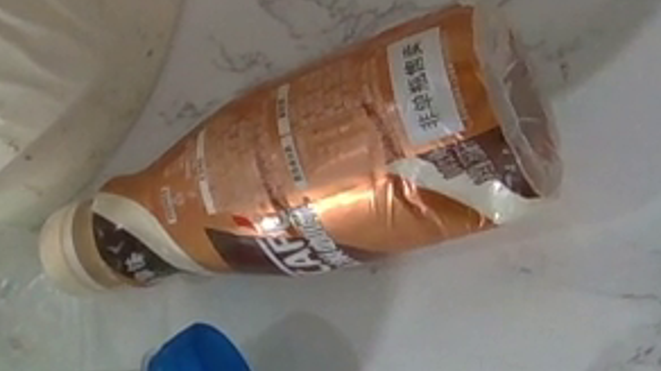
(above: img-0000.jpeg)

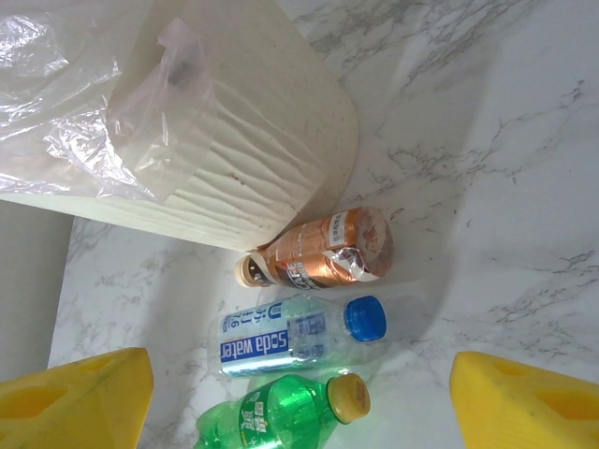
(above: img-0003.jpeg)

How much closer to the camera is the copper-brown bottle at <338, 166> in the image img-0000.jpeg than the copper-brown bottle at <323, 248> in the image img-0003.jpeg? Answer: 5.2 cm
